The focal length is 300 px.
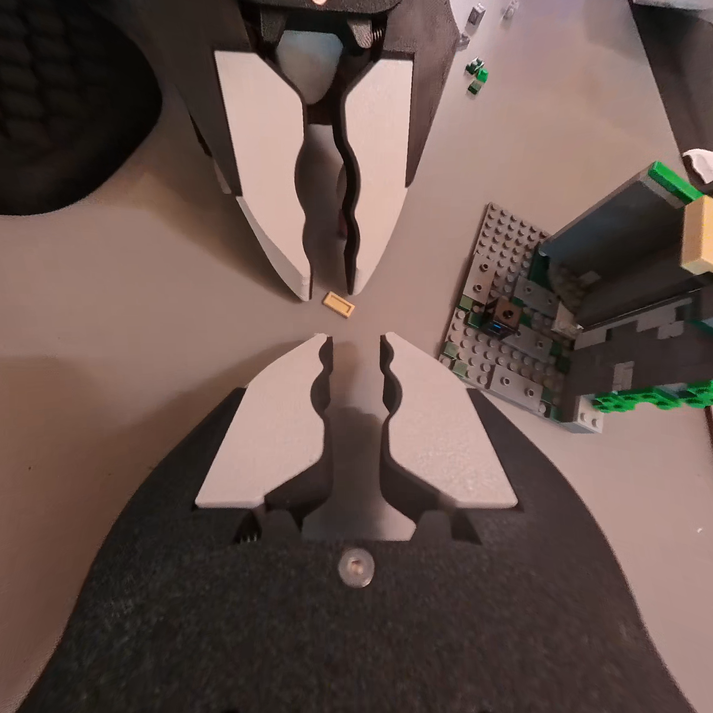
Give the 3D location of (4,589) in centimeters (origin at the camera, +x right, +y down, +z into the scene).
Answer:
(-13.0, 8.6, 11.1)

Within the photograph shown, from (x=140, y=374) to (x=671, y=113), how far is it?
494mm

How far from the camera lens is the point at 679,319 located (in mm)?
137

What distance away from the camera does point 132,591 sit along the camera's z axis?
0.050 metres

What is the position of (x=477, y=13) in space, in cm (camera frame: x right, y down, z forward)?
(9.9, -28.1, 24.5)

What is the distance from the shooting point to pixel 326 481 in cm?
7.7

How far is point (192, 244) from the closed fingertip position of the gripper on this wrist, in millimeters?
101

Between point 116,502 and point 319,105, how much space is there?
0.636ft

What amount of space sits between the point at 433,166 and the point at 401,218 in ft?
0.171

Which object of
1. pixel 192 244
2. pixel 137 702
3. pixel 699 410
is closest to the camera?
pixel 137 702

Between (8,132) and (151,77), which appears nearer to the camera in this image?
(8,132)

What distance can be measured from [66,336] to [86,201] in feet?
0.232

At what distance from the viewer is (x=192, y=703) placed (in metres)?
0.037

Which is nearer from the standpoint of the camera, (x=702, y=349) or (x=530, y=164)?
(x=702, y=349)

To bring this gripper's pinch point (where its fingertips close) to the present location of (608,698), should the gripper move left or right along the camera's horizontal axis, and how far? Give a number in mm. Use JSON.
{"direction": "right", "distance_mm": 31}

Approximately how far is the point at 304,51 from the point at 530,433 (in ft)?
0.693

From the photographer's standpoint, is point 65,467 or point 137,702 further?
point 65,467

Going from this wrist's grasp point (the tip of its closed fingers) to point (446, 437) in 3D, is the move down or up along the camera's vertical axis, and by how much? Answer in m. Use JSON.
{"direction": "down", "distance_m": 0.030}

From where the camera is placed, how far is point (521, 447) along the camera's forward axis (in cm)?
7.5

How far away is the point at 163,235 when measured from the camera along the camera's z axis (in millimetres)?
155

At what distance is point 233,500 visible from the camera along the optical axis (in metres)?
0.063

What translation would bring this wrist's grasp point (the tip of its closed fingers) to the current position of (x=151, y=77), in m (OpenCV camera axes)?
(-0.112, -0.143, 0.019)

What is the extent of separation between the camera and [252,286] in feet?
0.522

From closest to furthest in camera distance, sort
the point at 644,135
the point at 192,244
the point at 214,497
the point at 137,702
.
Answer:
the point at 137,702, the point at 214,497, the point at 192,244, the point at 644,135

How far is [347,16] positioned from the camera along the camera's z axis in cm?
9.7

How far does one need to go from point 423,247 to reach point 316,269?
0.070 m

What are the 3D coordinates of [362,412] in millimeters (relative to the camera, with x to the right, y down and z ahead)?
(3, 29, 156)
